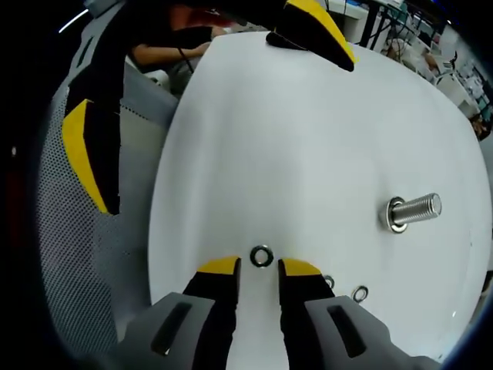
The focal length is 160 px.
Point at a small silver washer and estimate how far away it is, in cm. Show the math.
Position in the image: (262, 257)
Opposite edges: (249, 256), (273, 256)
Apparent size = 273 - 249 = 24 px
True size ~ 1.9 cm
Distance from the camera = focal length * true size / apparent size = 160 * 1.9 / 24 = 12.7 cm
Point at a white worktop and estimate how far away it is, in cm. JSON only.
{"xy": [254, 139], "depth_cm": 15.6}
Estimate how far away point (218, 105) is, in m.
0.174
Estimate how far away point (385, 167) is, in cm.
13.4
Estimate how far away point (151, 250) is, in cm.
13.6
